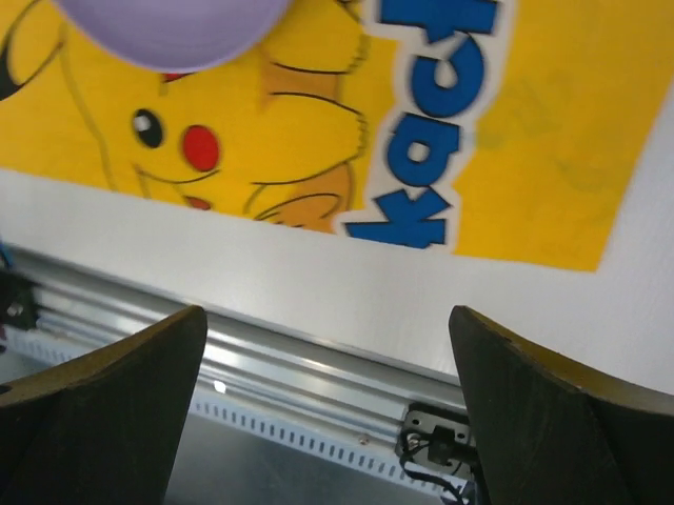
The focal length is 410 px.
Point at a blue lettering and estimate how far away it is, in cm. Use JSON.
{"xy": [432, 126], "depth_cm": 25.6}
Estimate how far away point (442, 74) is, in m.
0.240
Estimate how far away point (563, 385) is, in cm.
7.9
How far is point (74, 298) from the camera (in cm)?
42.9
